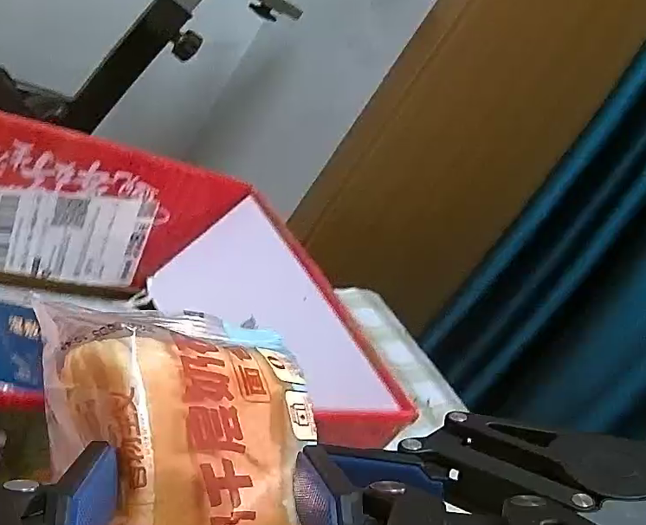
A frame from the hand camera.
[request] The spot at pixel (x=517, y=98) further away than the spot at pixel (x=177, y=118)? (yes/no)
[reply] No.
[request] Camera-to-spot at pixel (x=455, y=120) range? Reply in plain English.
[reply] The spot at pixel (x=455, y=120) lies at roughly 86.2cm from the camera.
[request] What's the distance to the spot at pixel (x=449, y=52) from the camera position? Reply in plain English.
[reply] The z-distance from the camera to the spot at pixel (x=449, y=52) is 80.2cm.
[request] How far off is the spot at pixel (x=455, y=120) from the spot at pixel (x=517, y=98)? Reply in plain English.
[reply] The straight-line distance between the spot at pixel (x=517, y=98) and the spot at pixel (x=455, y=120) is 10.2cm.
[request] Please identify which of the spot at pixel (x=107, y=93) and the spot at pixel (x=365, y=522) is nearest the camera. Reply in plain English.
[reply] Comparing how far the spot at pixel (x=107, y=93) and the spot at pixel (x=365, y=522) are from the camera, the nearer is the spot at pixel (x=365, y=522).
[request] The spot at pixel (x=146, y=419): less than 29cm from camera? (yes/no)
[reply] Yes.
